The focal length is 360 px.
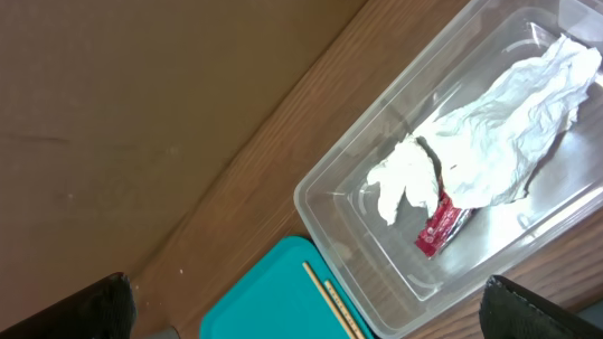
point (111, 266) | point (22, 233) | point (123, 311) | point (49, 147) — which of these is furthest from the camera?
point (111, 266)

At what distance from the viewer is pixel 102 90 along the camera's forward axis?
1.338 ft

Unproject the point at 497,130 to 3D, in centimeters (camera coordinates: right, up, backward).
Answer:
(18.3, 3.7, -33.5)

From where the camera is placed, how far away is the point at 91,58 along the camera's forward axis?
1.221 ft

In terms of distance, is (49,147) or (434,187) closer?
(434,187)

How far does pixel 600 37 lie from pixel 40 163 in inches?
23.51

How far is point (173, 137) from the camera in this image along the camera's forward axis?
52.6 centimetres

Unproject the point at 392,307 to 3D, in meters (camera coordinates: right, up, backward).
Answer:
(0.110, -0.167, -0.443)

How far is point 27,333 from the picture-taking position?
64 mm

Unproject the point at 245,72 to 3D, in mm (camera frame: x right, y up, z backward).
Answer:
(-77, 134, -498)

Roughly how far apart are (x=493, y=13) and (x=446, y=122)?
0.116 meters

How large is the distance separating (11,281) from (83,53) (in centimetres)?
45.5

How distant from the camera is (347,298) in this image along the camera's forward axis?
1.555 ft

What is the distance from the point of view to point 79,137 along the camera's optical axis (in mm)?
442

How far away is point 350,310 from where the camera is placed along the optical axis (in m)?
0.470

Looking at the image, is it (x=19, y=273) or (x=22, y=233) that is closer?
(x=22, y=233)

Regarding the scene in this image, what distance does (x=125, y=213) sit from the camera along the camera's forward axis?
0.608 metres

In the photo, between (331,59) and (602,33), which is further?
(331,59)

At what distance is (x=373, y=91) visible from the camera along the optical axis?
48.4 centimetres

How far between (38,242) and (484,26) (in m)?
0.665

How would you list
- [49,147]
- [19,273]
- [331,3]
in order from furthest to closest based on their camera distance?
1. [19,273]
2. [331,3]
3. [49,147]

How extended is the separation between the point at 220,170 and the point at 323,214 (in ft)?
0.925

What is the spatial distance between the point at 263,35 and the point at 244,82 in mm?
75
